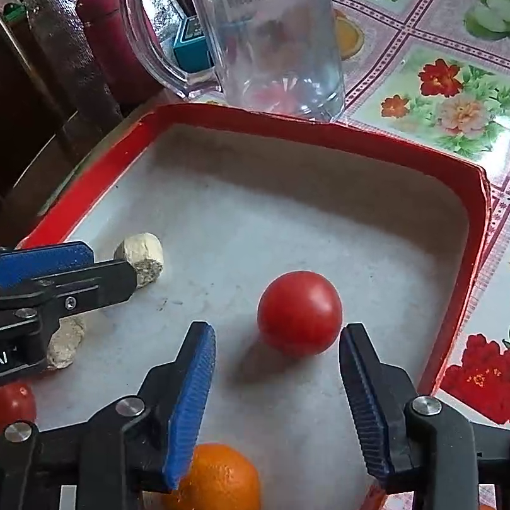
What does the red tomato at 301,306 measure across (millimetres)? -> The red tomato at 301,306: about 31 mm.
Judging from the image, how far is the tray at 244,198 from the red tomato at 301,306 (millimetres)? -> Just about 89 mm.
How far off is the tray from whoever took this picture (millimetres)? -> It's roughly 207 mm from the lens.
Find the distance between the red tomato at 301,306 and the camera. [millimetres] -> It's roughly 133 mm from the lens.
